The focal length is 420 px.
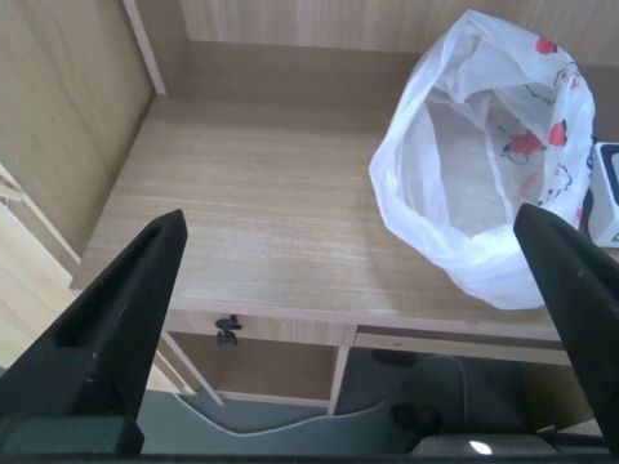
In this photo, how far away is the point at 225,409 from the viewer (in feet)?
3.453

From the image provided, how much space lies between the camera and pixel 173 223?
11.8cm

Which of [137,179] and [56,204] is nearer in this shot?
[56,204]

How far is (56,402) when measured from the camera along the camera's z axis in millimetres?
69

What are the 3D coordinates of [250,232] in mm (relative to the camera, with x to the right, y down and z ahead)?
(-69, 2, 500)

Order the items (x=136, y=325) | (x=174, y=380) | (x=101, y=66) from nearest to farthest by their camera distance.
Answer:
(x=136, y=325) < (x=101, y=66) < (x=174, y=380)

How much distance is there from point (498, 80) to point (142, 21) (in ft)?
1.524

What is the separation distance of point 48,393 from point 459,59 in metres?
0.588

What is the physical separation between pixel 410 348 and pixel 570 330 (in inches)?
18.87

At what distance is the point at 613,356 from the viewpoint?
86 millimetres

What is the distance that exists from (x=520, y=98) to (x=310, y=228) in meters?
0.326

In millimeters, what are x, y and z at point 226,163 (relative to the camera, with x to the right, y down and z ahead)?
(-109, -89, 563)

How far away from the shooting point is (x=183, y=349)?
2.360 ft

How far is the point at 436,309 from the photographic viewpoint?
45.0 centimetres

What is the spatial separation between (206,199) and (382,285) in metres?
0.235

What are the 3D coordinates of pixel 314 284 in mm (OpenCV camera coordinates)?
(4, 57, 463)

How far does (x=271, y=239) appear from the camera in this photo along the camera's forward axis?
496 millimetres

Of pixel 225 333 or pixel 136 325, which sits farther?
pixel 225 333

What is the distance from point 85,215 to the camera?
0.520 meters

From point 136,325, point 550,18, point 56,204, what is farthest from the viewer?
point 550,18

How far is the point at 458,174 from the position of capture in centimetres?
55.4

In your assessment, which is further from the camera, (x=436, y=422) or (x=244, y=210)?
(x=436, y=422)

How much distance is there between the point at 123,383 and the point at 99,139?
0.516 meters
